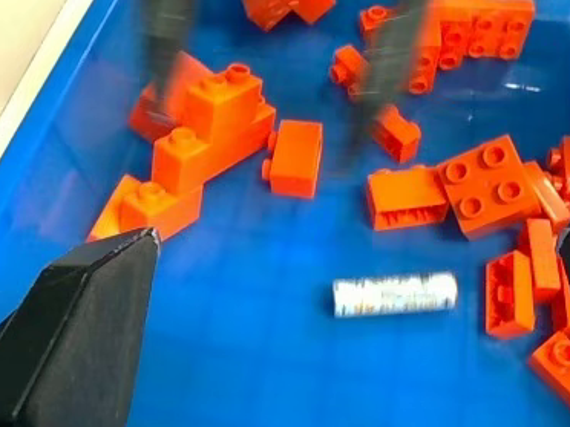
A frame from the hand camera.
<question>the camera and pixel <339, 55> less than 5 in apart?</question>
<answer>no</answer>
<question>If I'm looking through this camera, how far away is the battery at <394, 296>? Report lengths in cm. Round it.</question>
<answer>21 cm</answer>
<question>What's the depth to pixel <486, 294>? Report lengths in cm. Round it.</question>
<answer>22 cm</answer>
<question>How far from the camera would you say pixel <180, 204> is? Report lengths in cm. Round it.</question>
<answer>23 cm</answer>
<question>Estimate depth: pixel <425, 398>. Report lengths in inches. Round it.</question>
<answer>8 in</answer>
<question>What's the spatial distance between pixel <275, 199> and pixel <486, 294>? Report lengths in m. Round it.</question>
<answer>0.09 m</answer>
